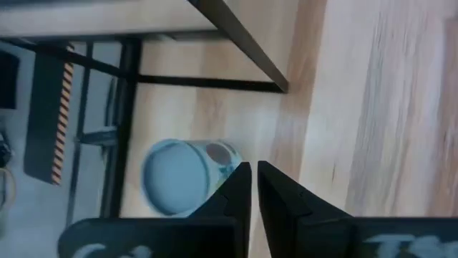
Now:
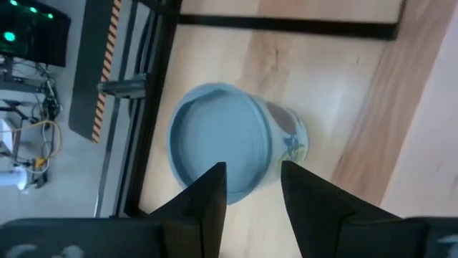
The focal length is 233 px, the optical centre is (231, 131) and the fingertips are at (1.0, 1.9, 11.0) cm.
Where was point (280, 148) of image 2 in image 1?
[216, 177]
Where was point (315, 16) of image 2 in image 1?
[238, 78]
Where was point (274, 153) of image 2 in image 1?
[211, 181]
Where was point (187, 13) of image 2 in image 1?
[146, 74]
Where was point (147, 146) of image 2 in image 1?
[120, 181]
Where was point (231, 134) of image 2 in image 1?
[184, 171]
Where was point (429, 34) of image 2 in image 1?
[305, 90]
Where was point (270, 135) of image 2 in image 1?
[208, 172]
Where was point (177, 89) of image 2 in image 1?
[143, 137]
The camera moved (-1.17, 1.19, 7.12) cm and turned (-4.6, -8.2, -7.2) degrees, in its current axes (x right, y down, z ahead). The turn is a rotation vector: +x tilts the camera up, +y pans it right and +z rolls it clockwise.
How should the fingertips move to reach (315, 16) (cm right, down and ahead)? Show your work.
In image 1: (238, 78)
Lens distortion: small
Without the rotation = (238, 78) rotated by (4.6, 8.2, 7.2) degrees = (280, 60)
Shift in y = 60 - 16 = 44 px
Pixels from centre = 60 - 131 = -71 px
Depth = (focal length × move down - pixels from centre × move ahead) / shift = (233 × 1.19 - (-71) × 7.12) / 44 = (277.27 - (-505.52)) / 44 = 782.79 / 44 = 17.8 cm
Right of the camera = (x - centre x) × depth / focal length = (315 - 231) × 17.8 / 233 = 6.4 cm
Down from the camera = (y - centre y) × depth / focal length = (16 - 131) × 17.8 / 233 = -8.8 cm
From the fingertips = (right, down, depth) - fingertips = (6.4, -8.8, 17.8) - (1.0, 1.9, 11.0) = (5.4, -10.7, 6.8) cm
Between the fingers? no
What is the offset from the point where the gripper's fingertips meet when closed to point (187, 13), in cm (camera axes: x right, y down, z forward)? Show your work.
In image 1: (146, 74)
Lens distortion: small
Without the rotation = (146, 74) rotated by (4.6, 8.2, 7.2) degrees = (189, 48)
Shift in y = 48 - 13 = 35 px
Pixels from centre = 48 - 131 = -83 px
Depth = (focal length × move down - pixels from centre × move ahead) / shift = (233 × 1.19 - (-83) × 7.12) / 35 = (277.27 - (-590.96)) / 35 = 868.23 / 35 = 24.8 cm
Right of the camera = (x - centre x) × depth / focal length = (187 - 231) × 24.8 / 233 = -4.7 cm
Down from the camera = (y - centre y) × depth / focal length = (13 - 131) × 24.8 / 233 = -12.6 cm
From the fingertips = (right, down, depth) - fingertips = (-4.7, -12.6, 24.8) - (1.0, 1.9, 11.0) = (-5.7, -14.5, 13.8) cm
Between the fingers? no
